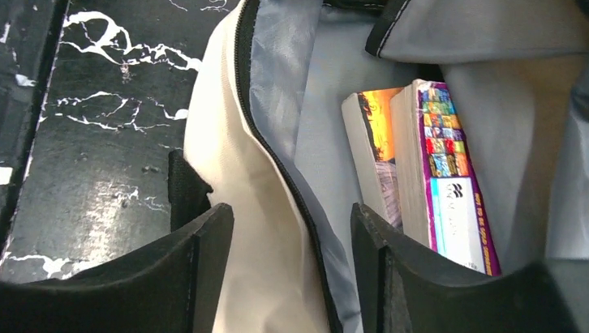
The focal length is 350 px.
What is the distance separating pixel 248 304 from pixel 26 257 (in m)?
0.120

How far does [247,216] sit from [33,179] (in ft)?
0.389

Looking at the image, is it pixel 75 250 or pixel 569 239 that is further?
pixel 75 250

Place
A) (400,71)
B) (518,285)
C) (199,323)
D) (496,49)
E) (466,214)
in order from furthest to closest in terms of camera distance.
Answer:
(400,71) → (466,214) → (496,49) → (199,323) → (518,285)

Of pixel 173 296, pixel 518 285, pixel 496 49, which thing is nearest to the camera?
pixel 518 285

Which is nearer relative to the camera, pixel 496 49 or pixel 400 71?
pixel 496 49

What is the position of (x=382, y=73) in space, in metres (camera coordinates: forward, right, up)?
(0.244, 0.062, 0.065)

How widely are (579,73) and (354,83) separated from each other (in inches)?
4.89

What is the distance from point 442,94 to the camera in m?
0.201

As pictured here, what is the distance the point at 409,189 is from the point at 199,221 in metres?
0.127

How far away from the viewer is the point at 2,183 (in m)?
0.191

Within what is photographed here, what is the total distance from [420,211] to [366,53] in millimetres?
117

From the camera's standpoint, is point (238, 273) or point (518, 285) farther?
point (238, 273)

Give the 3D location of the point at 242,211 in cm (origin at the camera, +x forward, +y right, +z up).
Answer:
(18.7, -2.8, -2.4)

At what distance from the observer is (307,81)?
0.750 ft

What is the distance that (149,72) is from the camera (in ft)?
0.712

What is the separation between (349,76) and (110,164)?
15.9 cm

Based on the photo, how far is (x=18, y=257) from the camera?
188 millimetres

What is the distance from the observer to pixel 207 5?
232 millimetres

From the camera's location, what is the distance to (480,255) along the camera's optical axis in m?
0.186

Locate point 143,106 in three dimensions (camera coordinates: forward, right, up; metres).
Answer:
(0.214, -0.090, 0.036)

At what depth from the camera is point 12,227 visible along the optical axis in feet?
0.624

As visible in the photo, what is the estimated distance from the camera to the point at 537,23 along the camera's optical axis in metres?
0.152
